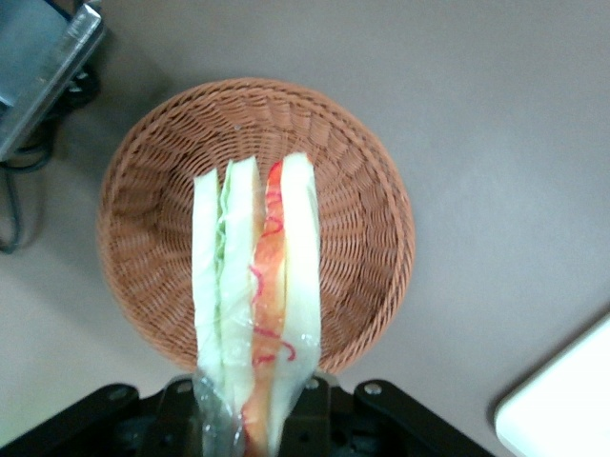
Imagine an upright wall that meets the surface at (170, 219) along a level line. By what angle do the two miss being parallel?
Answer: 87 deg.
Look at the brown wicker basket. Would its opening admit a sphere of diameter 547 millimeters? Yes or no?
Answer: No.
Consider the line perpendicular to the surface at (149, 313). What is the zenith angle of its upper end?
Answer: 61 deg.
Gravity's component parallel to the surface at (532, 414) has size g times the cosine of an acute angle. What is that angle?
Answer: 89 deg.
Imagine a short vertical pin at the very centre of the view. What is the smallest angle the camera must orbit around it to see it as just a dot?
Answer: 14 deg.
